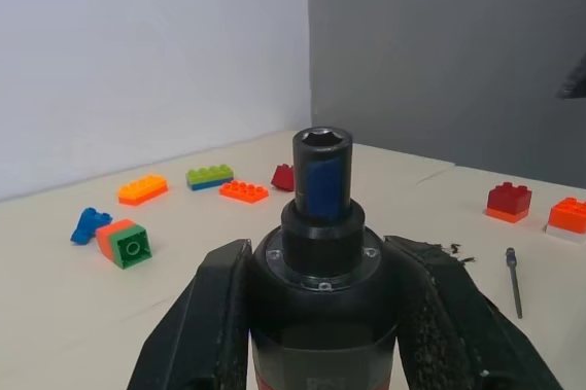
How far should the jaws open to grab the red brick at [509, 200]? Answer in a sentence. The breadth of the red brick at [509, 200] is about 4.1 cm.
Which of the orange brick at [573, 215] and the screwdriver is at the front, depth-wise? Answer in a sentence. In the comparison between the orange brick at [573, 215] and the screwdriver, the closer to the camera is the screwdriver.
